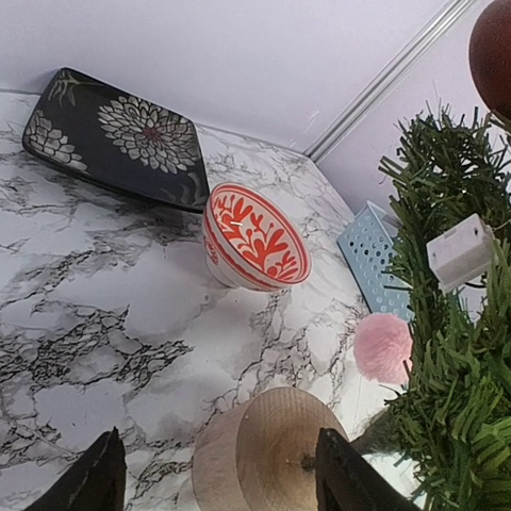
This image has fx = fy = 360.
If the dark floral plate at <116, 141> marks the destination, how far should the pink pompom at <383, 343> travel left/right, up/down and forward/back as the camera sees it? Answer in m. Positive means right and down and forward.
[-0.238, -0.194, 0.107]
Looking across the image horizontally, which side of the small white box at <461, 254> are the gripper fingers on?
left
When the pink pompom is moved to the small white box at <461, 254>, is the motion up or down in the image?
up
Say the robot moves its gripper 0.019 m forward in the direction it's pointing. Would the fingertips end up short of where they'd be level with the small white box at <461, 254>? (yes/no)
Yes.
